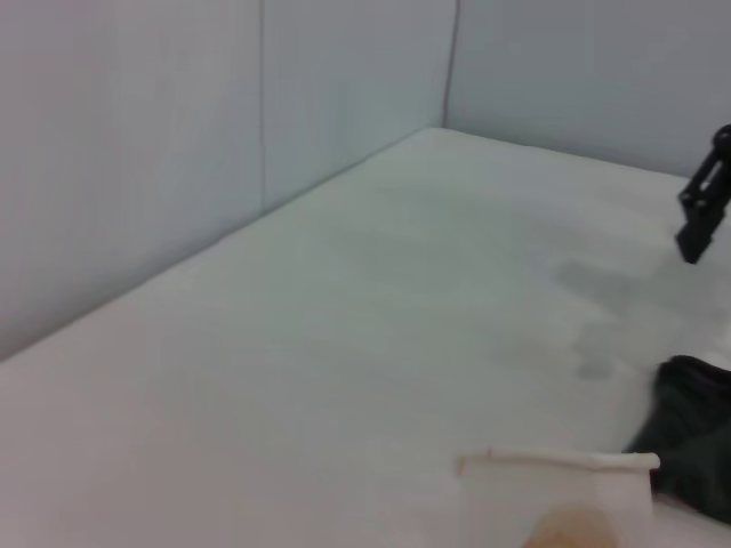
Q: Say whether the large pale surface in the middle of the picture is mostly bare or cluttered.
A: mostly bare
Q: Work out whether point (532, 353) or the rag at (690, 440) is the more distant one.
A: point (532, 353)
Q: What's the camera's distance to the desk at (343, 331)? [centimetres]
A: 44.6
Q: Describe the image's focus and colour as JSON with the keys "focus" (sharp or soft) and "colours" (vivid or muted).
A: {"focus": "soft", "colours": "muted"}
Q: Which is at a greater distance from the camera, point (327, 243) or point (360, 421)?
A: point (327, 243)
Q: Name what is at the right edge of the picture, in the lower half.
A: black cloth
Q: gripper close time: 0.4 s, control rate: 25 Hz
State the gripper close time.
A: 0.4 s
